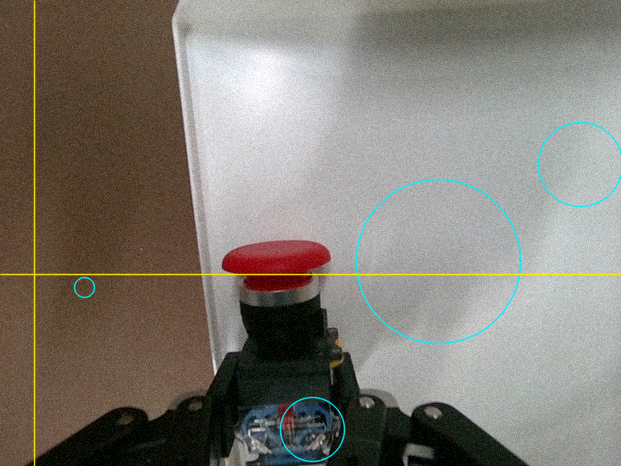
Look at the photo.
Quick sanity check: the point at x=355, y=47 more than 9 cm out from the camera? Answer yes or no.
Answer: Yes
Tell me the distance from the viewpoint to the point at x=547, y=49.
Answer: Around 20.7 cm
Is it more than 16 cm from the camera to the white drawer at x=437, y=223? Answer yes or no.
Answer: Yes
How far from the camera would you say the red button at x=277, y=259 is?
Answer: Around 14.9 cm
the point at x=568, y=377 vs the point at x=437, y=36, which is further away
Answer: The point at x=568, y=377
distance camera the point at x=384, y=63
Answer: Around 20.5 cm
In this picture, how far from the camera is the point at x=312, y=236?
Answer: Around 22.0 cm
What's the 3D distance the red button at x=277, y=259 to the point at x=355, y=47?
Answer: Around 13.0 cm
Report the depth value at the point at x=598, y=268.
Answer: Around 23.1 cm
